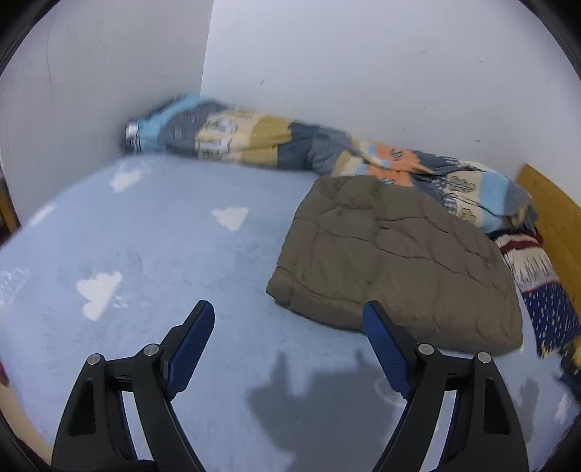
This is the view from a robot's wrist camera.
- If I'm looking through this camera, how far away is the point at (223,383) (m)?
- Approx. 0.204m
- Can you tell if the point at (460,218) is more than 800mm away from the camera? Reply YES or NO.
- NO
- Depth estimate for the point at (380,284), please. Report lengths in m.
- Approx. 0.255m
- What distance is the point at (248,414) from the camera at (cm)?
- Approx. 18.1cm
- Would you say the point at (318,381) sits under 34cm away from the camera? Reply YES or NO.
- YES
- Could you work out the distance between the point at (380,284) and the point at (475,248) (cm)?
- Approx. 29.8cm
